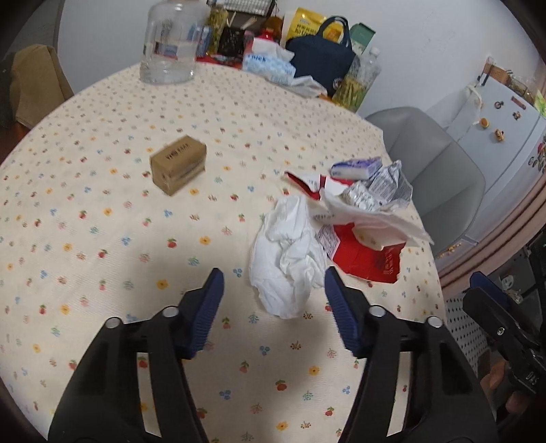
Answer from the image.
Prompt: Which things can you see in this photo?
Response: Gripper, floral tablecloth, brown block, crumpled white item, wrappers, clear container, bottles, dark bag, grey seating

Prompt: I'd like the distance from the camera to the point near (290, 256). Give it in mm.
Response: Approximately 149mm.

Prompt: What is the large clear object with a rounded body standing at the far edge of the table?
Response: A clear plastic container

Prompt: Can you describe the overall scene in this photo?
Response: A black gripper reaches over a table covered with a pale floral cloth, with a crumpled white item between its fingers. A small brown block and a pile of wrappers and crumpled scraps lie nearby. Bottles, a dark bag and other household items crowd the far end, and there is grey seating to the right.

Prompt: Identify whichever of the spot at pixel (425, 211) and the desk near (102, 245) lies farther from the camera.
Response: That's the spot at pixel (425, 211).

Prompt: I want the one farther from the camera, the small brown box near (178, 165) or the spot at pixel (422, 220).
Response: I'd go with the spot at pixel (422, 220).

